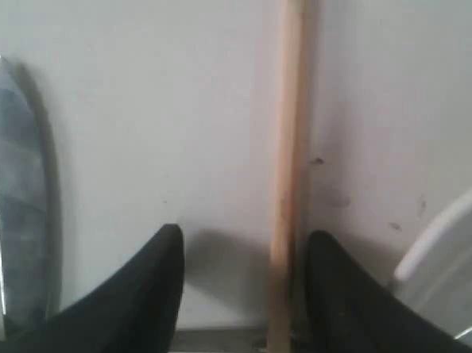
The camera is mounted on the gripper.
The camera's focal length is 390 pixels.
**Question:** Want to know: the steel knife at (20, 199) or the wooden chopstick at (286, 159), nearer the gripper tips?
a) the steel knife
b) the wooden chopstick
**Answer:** b

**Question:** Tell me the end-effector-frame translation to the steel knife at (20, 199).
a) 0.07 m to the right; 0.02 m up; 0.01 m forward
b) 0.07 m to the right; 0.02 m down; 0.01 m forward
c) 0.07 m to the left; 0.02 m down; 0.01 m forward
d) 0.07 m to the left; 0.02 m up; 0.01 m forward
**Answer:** d

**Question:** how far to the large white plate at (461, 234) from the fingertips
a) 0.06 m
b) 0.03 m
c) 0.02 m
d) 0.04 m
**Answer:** a

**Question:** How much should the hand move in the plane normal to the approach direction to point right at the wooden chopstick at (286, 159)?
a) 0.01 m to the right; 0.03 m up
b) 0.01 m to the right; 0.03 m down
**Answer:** a

